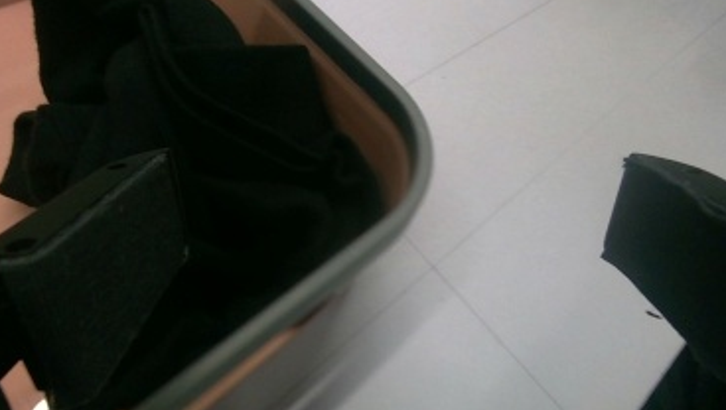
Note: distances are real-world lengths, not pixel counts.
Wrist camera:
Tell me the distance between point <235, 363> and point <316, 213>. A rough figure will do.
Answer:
It comes to 5cm.
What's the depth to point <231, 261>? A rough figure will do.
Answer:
Depth: 13cm.
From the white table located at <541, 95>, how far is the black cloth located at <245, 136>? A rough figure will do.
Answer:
Close to 22cm.
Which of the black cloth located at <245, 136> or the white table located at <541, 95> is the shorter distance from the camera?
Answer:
That's the black cloth.
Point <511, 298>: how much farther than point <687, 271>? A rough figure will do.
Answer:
By about 14cm.
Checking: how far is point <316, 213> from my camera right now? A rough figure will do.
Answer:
It's about 13cm away.
